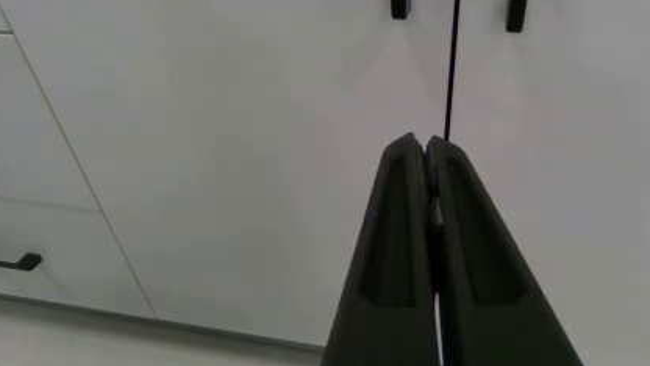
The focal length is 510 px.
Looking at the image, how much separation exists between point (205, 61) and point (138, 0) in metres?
0.068

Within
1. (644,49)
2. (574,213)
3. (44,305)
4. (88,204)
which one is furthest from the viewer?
(44,305)

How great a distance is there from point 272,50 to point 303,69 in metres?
0.029

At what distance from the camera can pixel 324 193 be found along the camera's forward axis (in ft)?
1.669

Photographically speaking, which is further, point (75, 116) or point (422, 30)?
point (75, 116)

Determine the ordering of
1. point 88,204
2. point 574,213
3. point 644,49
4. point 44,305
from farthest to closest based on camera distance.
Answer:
point 44,305 > point 88,204 > point 574,213 > point 644,49

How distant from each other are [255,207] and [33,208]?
29.8cm

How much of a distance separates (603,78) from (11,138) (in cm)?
58.3

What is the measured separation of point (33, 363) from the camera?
855mm

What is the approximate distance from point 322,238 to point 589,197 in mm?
271

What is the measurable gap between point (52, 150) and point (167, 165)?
0.135 metres

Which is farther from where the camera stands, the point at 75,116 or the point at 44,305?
the point at 44,305

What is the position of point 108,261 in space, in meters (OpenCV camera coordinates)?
(-0.275, 0.102, 0.700)

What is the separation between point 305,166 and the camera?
0.491 metres

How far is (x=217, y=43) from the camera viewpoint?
16.80 inches

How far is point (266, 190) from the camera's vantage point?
0.528 meters

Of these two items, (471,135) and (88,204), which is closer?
(471,135)

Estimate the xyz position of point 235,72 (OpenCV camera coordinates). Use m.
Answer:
(-0.074, -0.092, 0.442)

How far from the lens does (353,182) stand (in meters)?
0.488

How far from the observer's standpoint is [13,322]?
912 mm

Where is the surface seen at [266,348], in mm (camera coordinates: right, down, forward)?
(-87, 258, 821)

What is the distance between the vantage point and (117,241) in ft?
2.179

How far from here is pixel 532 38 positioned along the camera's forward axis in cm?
34.6
